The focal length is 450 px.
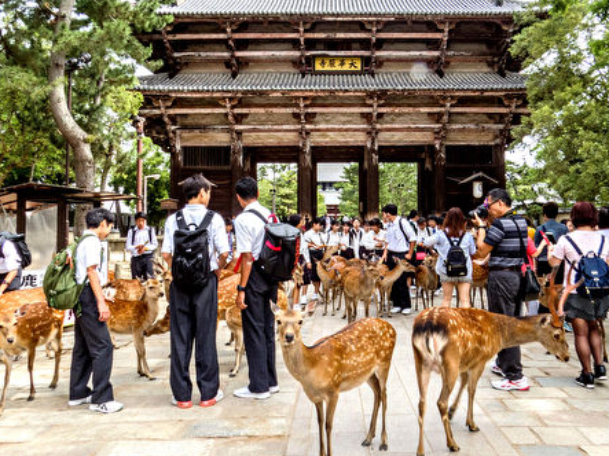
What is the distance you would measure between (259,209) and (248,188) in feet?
0.79

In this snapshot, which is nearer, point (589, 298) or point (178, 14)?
point (589, 298)

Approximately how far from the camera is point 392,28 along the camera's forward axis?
17.9m

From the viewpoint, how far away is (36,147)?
62.8ft

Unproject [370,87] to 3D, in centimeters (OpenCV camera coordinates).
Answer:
(241, -512, 1610)

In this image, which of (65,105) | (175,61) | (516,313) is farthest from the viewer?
(175,61)

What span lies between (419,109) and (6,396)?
15.1 m

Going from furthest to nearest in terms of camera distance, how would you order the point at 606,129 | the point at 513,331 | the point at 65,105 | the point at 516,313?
the point at 606,129 → the point at 65,105 → the point at 516,313 → the point at 513,331

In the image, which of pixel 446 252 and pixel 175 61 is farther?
pixel 175 61

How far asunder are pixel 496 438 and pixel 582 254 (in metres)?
2.27

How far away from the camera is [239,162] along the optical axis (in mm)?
17342

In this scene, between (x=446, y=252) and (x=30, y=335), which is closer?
(x=30, y=335)

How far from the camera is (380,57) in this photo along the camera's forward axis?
17.7 metres

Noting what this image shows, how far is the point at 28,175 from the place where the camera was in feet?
98.3

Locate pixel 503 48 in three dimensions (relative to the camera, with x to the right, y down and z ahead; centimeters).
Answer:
(803, -723, 1737)

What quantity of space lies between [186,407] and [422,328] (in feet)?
7.96

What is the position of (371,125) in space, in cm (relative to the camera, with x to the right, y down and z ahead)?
(256, -386, 1673)

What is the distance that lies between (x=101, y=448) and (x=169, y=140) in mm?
15298

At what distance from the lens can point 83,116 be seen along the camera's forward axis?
16.0m

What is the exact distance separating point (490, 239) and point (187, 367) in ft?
10.8

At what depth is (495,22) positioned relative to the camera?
17.1 metres

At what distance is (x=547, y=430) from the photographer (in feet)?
11.9

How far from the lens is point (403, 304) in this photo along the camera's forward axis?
9.16 m
